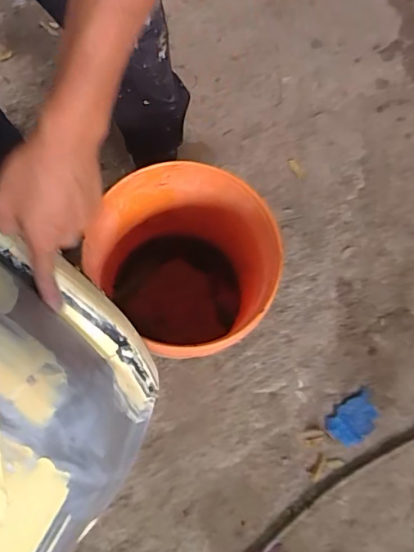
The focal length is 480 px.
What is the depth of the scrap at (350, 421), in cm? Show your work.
Opposite edges: (329, 436), (372, 401)
Physical size ≈ 11.4 cm
Size in the image = √((372 − 329)² + (436 − 401)²) = 55 px
Distance from the camera = focal length × physical size / size in the image = 480 × 11.4 / 55 = 99.5 cm
